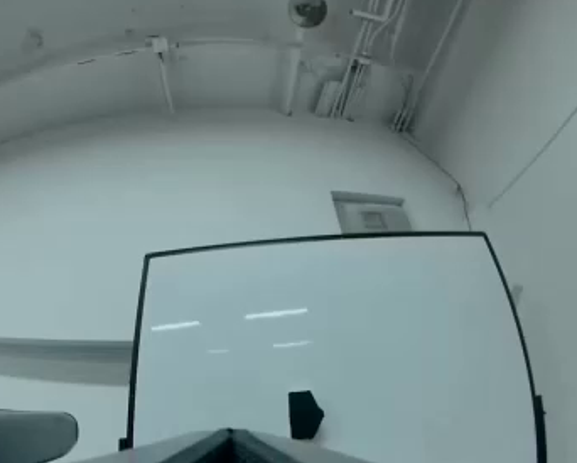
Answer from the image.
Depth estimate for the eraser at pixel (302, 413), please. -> 49.3 cm
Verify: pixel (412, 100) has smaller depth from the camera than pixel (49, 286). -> no
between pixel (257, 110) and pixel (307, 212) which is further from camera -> pixel (257, 110)
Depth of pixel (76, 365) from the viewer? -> 68.7 cm
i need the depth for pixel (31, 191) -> 107.0 cm
